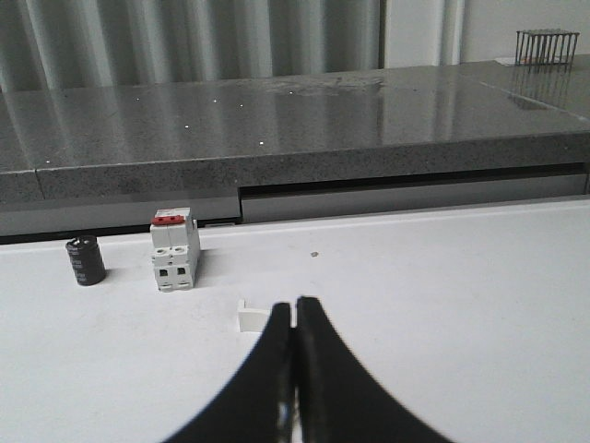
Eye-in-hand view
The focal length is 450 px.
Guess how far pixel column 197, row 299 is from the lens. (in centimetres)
That's 45.2 centimeters.
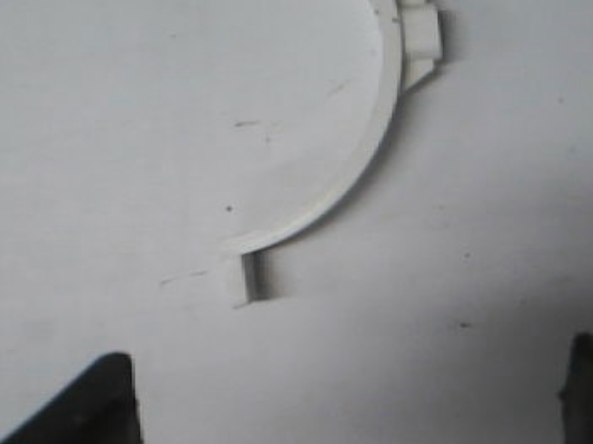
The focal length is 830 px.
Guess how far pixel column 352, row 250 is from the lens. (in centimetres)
That's 27.2 centimeters.
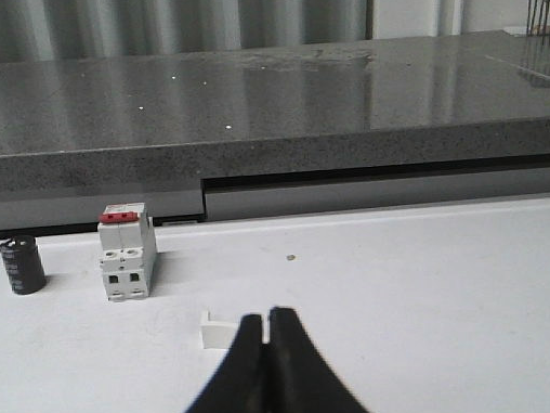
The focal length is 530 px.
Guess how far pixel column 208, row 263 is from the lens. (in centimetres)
That's 51.3 centimeters.
